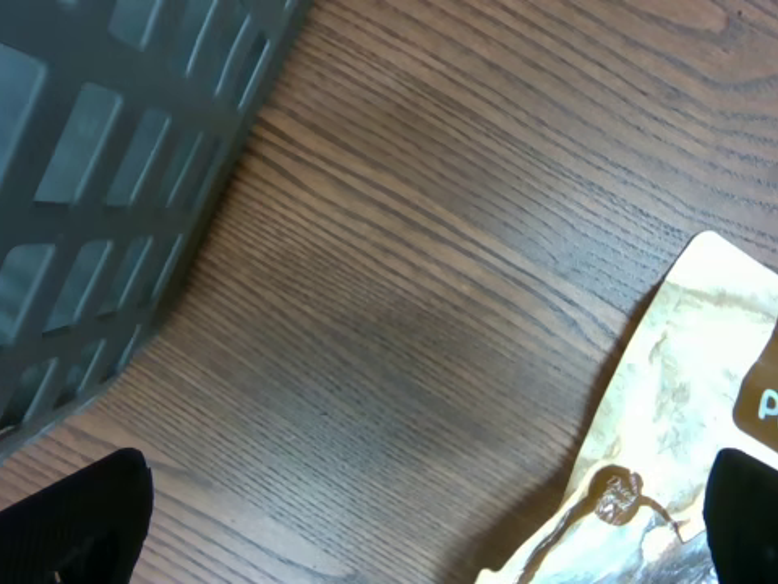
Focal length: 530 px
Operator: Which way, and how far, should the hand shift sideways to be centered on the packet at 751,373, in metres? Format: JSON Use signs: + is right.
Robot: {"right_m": 0.126}
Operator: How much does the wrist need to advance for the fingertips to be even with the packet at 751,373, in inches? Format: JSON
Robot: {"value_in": 3.7}
